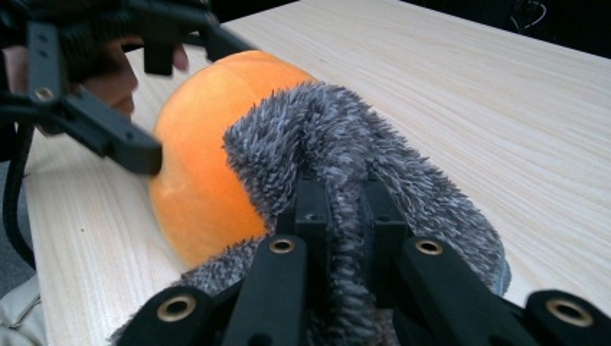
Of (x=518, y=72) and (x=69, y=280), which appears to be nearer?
(x=69, y=280)

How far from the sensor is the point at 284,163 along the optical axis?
0.375ft

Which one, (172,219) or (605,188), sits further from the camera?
(605,188)

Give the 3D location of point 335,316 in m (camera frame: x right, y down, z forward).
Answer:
(0.007, 0.036, 0.078)

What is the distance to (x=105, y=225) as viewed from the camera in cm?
23.9

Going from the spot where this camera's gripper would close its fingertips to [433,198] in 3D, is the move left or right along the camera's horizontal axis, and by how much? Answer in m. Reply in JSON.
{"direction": "right", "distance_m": 0.037}

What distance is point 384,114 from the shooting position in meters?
0.323

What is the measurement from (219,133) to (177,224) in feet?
0.166

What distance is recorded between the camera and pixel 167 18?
0.171 m

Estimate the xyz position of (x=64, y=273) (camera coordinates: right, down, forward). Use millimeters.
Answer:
(-164, 69, 212)

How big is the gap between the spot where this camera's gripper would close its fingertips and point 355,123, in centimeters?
3.2

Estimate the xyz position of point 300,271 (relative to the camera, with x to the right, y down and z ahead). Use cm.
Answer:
(-0.1, 1.9, 6.1)

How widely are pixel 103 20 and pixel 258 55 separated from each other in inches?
3.26

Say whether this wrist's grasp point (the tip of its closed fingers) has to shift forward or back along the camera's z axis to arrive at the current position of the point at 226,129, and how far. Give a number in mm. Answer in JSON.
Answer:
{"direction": "forward", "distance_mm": 22}

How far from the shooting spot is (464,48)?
42.2cm

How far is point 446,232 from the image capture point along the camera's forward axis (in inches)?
4.06

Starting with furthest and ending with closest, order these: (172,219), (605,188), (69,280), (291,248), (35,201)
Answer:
(35,201), (605,188), (69,280), (172,219), (291,248)

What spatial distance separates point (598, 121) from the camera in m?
0.296

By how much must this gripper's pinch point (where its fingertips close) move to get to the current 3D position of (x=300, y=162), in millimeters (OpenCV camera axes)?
(-11, -10, 4)

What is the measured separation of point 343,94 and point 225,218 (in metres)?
0.077

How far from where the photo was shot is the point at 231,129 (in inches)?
5.03

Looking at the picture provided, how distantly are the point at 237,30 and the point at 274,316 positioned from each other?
0.536 meters

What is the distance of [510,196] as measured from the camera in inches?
9.35

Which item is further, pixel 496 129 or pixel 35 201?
pixel 496 129

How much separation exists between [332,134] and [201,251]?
88mm

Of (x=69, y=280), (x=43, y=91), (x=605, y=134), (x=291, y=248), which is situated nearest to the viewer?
(x=291, y=248)

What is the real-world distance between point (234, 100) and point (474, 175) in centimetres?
20.7
